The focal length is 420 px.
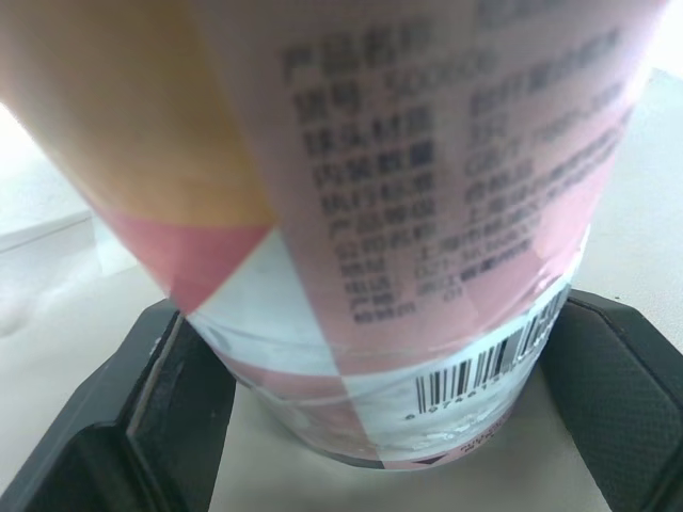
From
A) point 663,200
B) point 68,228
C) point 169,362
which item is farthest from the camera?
point 68,228

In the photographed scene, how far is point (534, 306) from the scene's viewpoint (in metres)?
0.06

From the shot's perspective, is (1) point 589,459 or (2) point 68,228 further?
(2) point 68,228

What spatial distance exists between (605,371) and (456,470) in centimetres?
3.2

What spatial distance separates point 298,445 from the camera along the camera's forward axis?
8.5 centimetres

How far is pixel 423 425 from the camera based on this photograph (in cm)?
6.4

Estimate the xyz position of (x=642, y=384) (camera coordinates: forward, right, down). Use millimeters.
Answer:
(59, 43, 18)

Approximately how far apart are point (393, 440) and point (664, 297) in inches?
2.92

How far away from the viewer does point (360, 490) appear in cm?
7.7

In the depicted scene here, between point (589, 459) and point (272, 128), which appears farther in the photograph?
point (589, 459)

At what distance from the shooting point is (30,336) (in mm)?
113

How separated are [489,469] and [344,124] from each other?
2.79 inches

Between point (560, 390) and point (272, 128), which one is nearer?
point (272, 128)

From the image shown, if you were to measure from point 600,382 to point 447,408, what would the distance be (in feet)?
0.09

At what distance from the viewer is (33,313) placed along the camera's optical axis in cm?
12.0

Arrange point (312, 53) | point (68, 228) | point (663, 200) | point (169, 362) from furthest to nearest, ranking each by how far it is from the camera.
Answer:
point (68, 228) > point (663, 200) > point (169, 362) > point (312, 53)

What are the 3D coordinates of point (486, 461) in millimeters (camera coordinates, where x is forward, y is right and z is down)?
(78, 27, 38)

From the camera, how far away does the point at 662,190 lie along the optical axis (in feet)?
0.38

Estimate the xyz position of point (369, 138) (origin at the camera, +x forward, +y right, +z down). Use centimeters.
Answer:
(3.6, 0.2, -1.0)

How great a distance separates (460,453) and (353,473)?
0.067 ft

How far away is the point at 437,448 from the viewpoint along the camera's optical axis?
0.236ft

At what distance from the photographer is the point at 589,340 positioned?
7.0 cm
